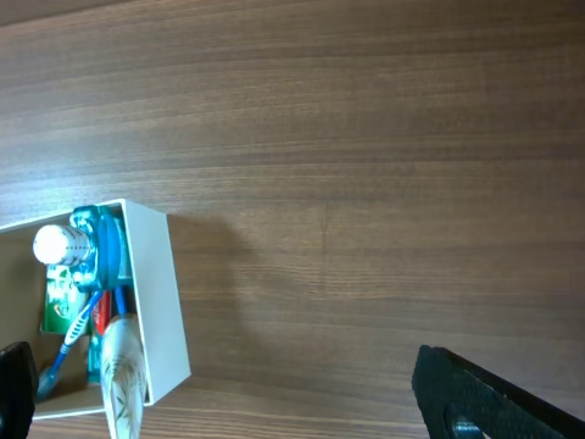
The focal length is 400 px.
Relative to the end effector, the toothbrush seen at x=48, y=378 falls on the left.
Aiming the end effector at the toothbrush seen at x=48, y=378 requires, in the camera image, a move down.
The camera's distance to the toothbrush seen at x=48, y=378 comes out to 46 cm.
